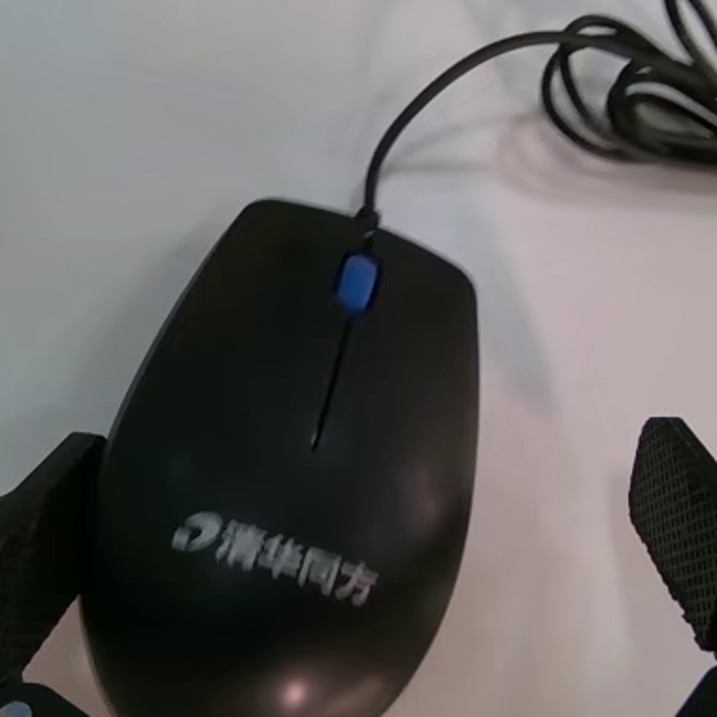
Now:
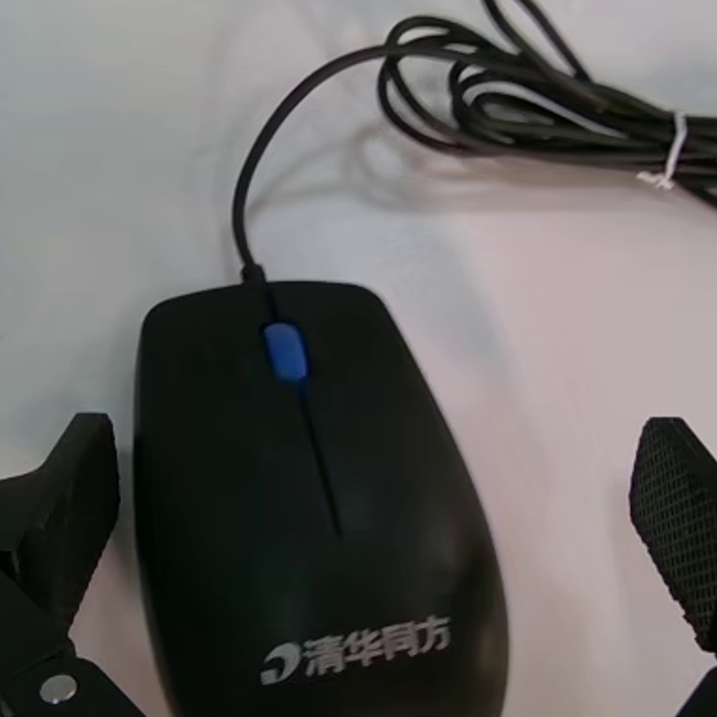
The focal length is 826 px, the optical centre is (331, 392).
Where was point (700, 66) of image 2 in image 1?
out of view
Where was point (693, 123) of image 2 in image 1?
out of view
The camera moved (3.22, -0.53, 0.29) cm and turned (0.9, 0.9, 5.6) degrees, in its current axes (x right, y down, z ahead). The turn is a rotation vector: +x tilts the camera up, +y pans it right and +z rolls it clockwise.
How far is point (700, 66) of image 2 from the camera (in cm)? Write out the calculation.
Match in image 1: out of view, so can't triangulate
Depth ≈ 27.7 cm
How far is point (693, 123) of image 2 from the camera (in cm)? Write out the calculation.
Match in image 1: out of view, so can't triangulate
Depth ≈ 23.6 cm
